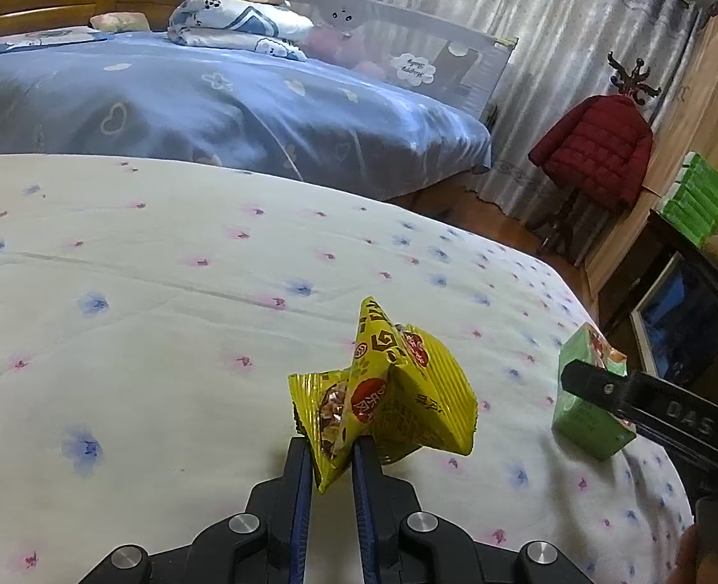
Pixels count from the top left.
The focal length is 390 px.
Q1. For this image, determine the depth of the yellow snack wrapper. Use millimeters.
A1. Estimated at 118 millimetres.

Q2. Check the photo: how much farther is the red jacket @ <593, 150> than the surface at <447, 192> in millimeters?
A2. Roughly 254 millimetres farther from the camera.

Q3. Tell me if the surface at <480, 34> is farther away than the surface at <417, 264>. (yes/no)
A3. Yes.

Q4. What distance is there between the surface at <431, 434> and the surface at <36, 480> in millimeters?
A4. Roughly 139 millimetres in a straight line.

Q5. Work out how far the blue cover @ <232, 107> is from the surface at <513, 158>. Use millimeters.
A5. Close to 2313 millimetres.

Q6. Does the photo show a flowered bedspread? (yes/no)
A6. Yes.

